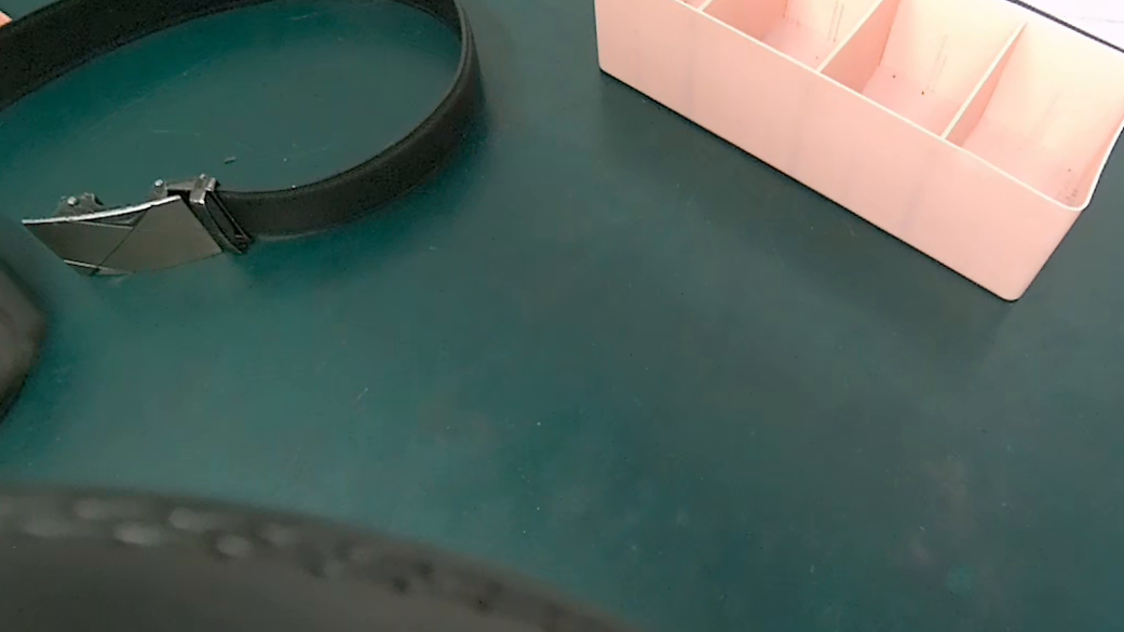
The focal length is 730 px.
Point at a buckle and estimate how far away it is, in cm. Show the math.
Position in the image: (180, 226)
Endpoints: (44, 244), (227, 213)
Size in pixels = sqrt((227 - 44)^2 + (244 - 213)^2) = 186 px
Real size ≈ 9.1 cm
Depth = focal length * real size / size in pixels = 730 * 9.1 / 186 = 35.7 cm
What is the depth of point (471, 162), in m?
0.432
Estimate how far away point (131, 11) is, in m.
0.453
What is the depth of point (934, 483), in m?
0.357
